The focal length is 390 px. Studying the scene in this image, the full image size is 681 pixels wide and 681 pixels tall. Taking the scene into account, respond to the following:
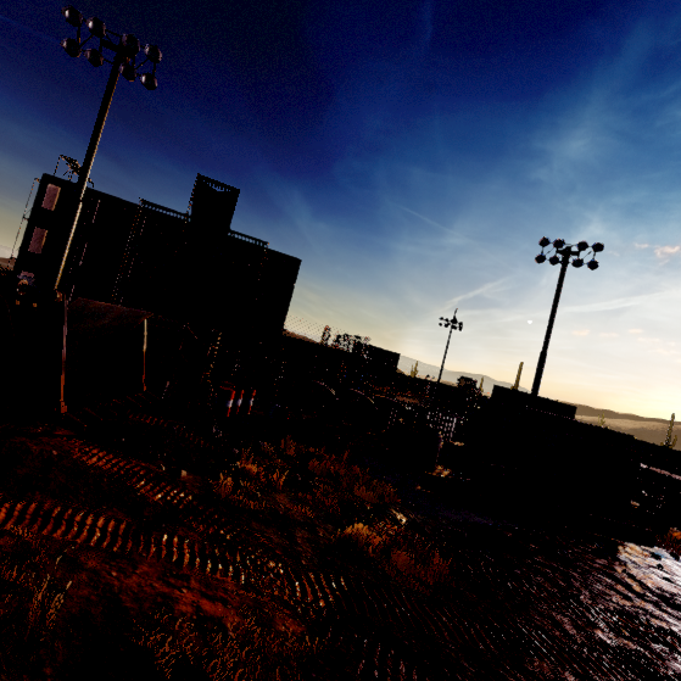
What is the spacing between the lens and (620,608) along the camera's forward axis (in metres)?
7.09

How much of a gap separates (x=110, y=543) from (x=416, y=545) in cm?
510

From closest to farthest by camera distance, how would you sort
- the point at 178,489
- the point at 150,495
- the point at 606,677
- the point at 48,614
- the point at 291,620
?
the point at 48,614 < the point at 291,620 < the point at 606,677 < the point at 150,495 < the point at 178,489

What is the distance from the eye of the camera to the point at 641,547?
36.7 feet

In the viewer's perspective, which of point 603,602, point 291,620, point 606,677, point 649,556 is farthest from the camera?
point 649,556

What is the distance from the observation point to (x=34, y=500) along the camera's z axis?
5.36 metres

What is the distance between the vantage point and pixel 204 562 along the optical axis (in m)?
5.05

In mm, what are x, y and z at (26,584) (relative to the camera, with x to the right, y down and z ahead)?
(-3038, 2345, 3720)

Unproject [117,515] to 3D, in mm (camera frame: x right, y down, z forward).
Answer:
(-3223, 2521, 5572)

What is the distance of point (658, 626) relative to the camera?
22.2 ft

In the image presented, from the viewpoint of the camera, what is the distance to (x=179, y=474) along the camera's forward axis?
7127mm

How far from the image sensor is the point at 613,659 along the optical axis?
17.9ft

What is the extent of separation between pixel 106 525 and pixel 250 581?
6.87ft

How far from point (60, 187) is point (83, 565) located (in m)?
39.8

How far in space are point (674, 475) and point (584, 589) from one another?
40479mm

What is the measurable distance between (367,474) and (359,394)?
5.93m

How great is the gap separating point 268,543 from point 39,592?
9.67 feet

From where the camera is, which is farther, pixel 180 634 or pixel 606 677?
pixel 606 677

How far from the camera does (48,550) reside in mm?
4485

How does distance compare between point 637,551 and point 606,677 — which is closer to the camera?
point 606,677

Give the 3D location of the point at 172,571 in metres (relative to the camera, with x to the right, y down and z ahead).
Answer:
(-2.03, 2.78, 4.70)

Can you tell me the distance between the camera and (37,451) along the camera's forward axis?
20.7ft

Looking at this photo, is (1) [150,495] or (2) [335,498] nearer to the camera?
(1) [150,495]
